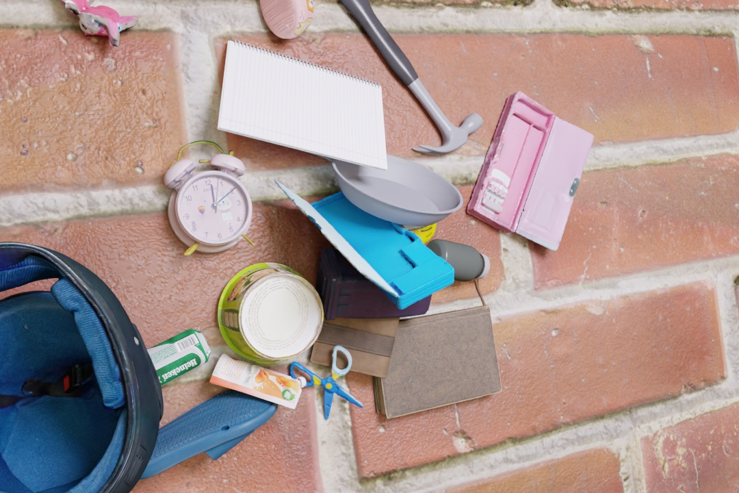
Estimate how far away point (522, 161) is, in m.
1.065
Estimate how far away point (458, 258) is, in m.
0.976
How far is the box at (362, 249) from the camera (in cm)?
86.2
